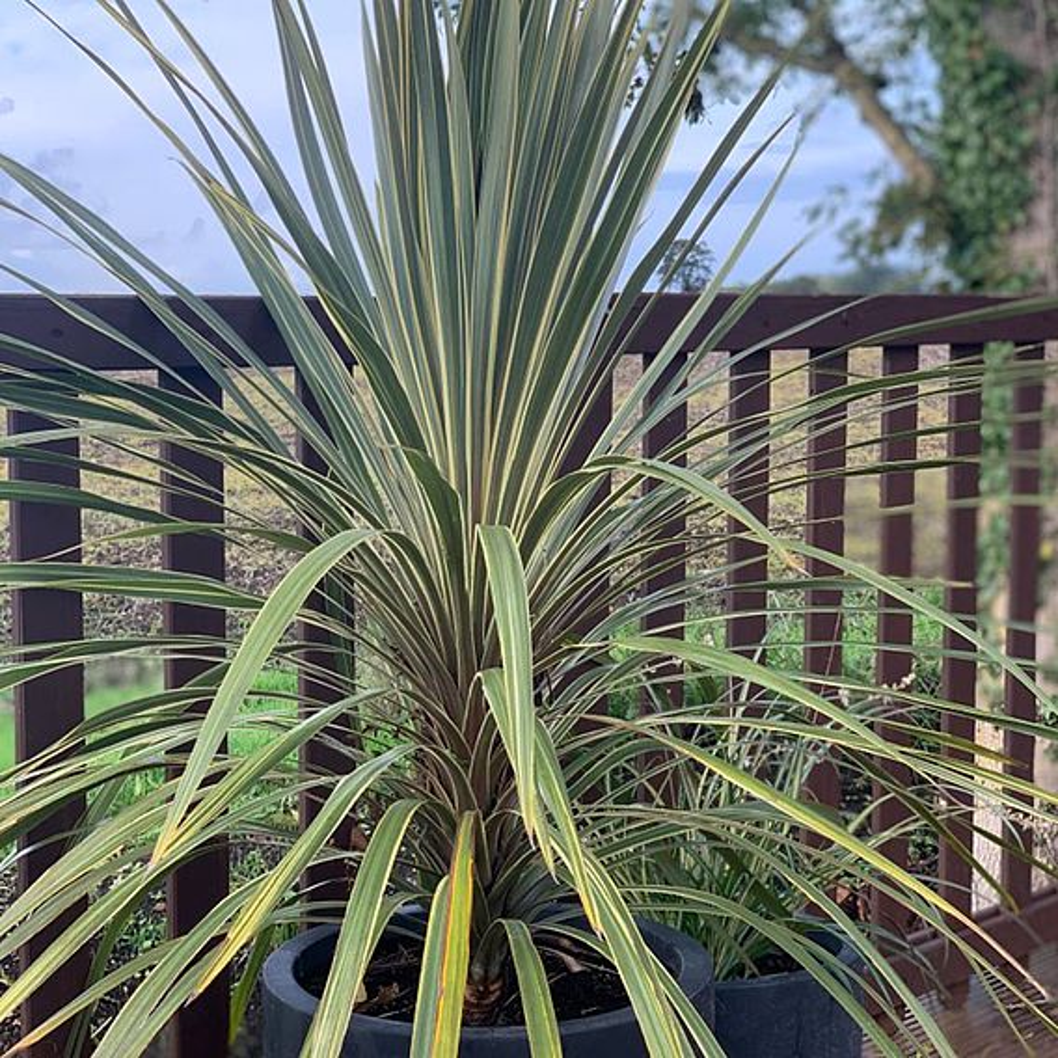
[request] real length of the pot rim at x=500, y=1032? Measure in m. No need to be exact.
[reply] ~0.4 metres.
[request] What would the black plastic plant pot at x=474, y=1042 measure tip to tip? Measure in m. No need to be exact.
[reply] ~0.4 metres.
